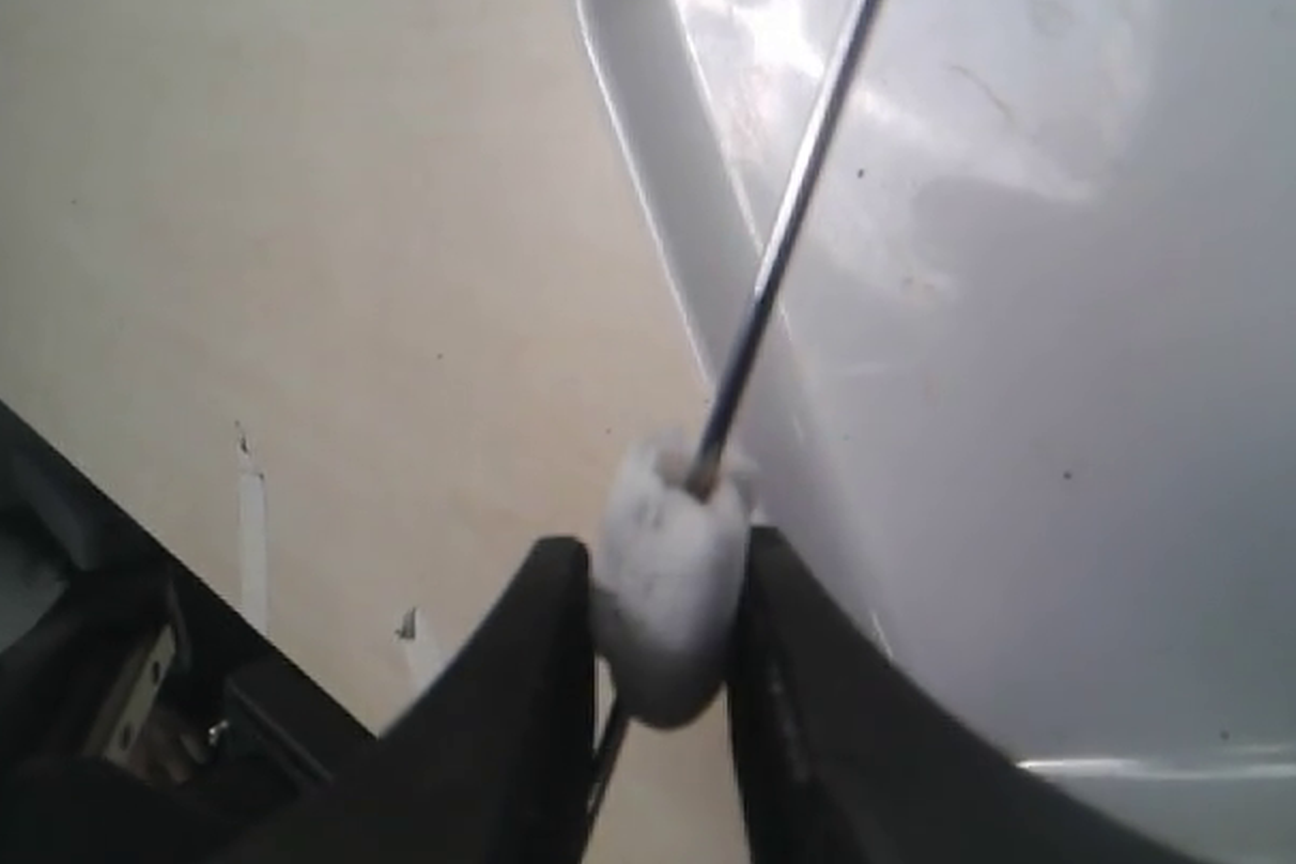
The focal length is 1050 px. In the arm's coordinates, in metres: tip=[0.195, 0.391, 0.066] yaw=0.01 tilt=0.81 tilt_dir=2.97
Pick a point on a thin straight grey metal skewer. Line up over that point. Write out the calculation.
Thin straight grey metal skewer: at (830, 103)
Where the gripper would land: (990, 468)
Error right in the image ≈ -0.036 m
Error up in the image ≈ 0.057 m
Image right, in the arm's axes = (cos(yaw), sin(yaw)) = (cos(0.01), sin(0.01)) = (1.000, 0.010)
Image up, in the arm's axes = (-sin(yaw), cos(yaw)) = (-0.010, 1.000)
Move = error right * image right + error up * image up = -0.036 * (1.000, 0.010) + 0.057 * (-0.010, 1.000) = (-0.037, 0.057) m
New position = tip + move = (0.195, 0.391) + (-0.037, 0.057) = (0.158, 0.448) m
Length of the move = sqrt((-0.037)^2 + 0.057^2) = 0.068 m
Already lined up (within 0.02 m)? 0.068 >= 0.02, so no
